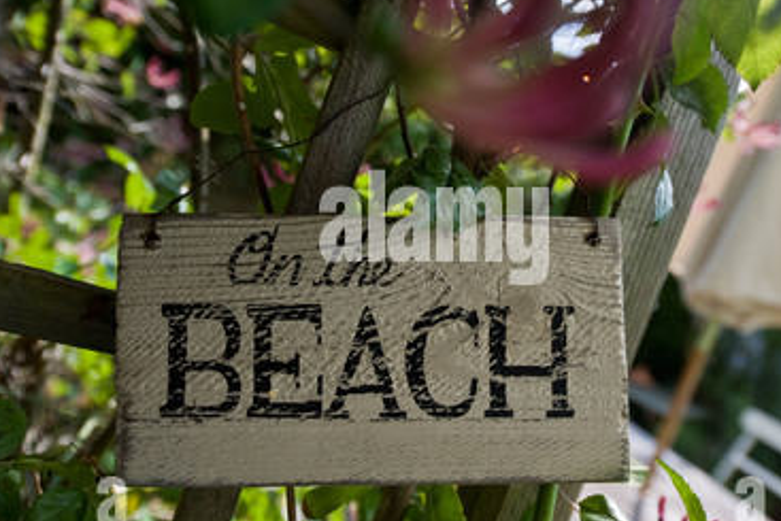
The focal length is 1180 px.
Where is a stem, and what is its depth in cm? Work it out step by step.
Pixel: (247, 124)
Endpoints: (235, 39), (264, 211)
Apparent size = sqrt((264 - 235)**2 + (211 - 39)**2) = 174 px
Physical size ~ 7.7 cm
Depth = focal length * physical size / apparent size = 1180 * 7.7 / 174 = 52.2 cm
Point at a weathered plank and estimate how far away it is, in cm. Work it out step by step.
Pixel: (364, 360)
Endpoints: (118, 351), (624, 373)
Apparent size = sqrt((624 - 118)**2 + (373 - 351)**2) = 506 px
Physical size ~ 20.4 cm
Depth = focal length * physical size / apparent size = 1180 * 20.4 / 506 = 47.6 cm
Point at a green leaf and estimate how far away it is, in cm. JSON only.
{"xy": [733, 3], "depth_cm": 45.9}
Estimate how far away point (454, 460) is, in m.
0.48
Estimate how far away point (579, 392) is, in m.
0.48
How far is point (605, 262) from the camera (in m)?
0.49
